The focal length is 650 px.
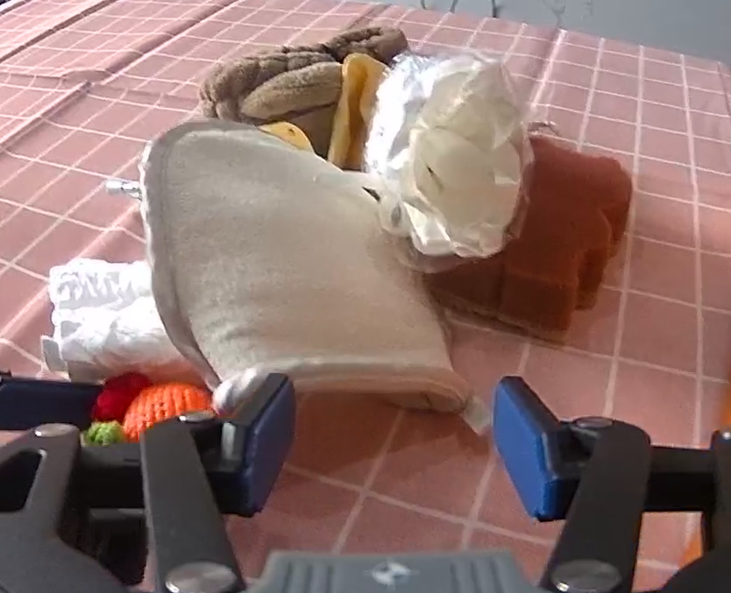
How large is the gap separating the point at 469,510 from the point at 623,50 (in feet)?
1.550

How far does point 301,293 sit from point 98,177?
0.774ft

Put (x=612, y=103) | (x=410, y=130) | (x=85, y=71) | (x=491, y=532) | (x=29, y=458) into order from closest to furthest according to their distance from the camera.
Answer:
(x=29, y=458)
(x=491, y=532)
(x=410, y=130)
(x=612, y=103)
(x=85, y=71)

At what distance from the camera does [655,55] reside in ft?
1.697

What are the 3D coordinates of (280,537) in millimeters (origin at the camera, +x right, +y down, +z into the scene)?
(-29, 81, 209)

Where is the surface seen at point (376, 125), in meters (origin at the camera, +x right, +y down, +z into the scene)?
(0.005, -0.082, 0.309)

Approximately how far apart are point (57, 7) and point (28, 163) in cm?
43.2

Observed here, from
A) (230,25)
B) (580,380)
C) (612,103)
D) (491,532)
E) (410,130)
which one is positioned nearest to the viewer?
(491,532)

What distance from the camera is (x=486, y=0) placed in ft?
4.860

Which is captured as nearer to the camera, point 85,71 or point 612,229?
point 612,229

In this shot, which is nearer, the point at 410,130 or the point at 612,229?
the point at 410,130

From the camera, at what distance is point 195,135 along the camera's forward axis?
25.9 centimetres

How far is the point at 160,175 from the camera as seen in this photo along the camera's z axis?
236mm

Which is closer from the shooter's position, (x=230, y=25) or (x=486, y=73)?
(x=486, y=73)

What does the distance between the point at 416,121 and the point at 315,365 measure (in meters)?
0.097

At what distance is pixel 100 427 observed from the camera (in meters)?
0.197

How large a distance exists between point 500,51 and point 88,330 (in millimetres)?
432

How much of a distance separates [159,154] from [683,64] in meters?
0.471

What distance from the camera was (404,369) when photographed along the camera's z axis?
0.215 metres

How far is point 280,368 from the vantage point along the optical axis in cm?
19.0

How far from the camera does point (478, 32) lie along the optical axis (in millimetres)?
559

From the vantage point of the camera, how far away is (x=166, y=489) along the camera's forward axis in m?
0.080

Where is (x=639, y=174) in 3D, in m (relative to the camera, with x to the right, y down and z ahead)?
(0.167, -0.072, 0.371)
